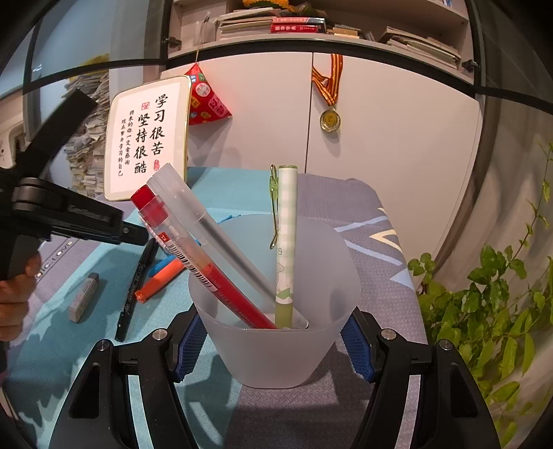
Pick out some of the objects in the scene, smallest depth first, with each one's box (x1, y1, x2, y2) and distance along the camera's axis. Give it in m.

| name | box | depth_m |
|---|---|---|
| red pen | [131, 185, 277, 329] | 0.059 |
| green white checkered pen | [271, 165, 298, 328] | 0.105 |
| orange highlighter | [135, 258, 185, 303] | 0.180 |
| black pen | [115, 238, 159, 342] | 0.216 |
| red triangular pouch | [185, 63, 232, 125] | 0.482 |
| gold medal | [320, 109, 341, 133] | 0.483 |

